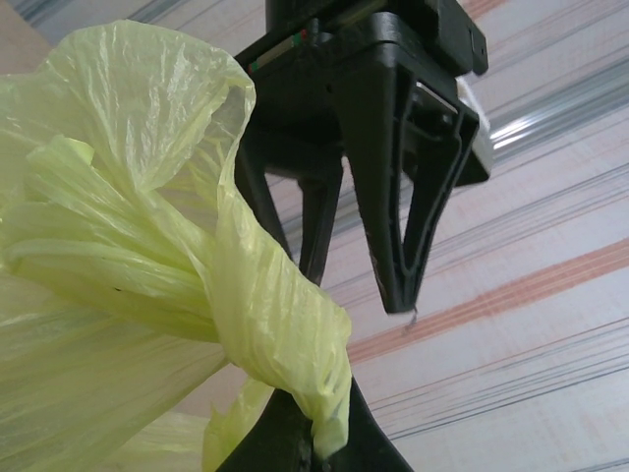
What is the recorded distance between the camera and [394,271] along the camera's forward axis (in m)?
0.123

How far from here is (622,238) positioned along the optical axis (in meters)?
0.567

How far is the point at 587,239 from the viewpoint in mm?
588

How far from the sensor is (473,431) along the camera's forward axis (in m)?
0.508

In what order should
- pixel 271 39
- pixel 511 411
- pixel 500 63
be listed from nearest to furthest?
pixel 271 39, pixel 511 411, pixel 500 63

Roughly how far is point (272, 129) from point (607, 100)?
2.564 feet

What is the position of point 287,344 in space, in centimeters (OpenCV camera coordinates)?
(-0.4, 2.0, 7.0)

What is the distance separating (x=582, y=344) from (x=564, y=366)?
0.127ft

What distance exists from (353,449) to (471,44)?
0.132 m

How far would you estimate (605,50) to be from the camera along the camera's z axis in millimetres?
657

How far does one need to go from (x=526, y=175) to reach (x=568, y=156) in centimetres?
7.5

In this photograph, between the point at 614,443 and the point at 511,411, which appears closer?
the point at 614,443

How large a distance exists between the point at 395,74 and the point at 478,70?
0.168 ft

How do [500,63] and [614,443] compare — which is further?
[500,63]

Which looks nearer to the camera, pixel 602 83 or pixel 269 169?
pixel 269 169

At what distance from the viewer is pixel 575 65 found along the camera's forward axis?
670 mm

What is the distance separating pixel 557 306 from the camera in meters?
0.552

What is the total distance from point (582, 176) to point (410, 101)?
69.3 centimetres

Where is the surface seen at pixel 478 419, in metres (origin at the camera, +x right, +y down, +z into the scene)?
(0.222, 0.248, 0.513)

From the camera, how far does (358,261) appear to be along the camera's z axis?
0.755m

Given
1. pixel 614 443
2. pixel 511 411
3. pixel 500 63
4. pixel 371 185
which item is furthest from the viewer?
pixel 500 63

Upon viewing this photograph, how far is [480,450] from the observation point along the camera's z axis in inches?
19.36

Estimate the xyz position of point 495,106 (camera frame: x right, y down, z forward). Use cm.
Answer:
(33.7, -23.3, 70.6)
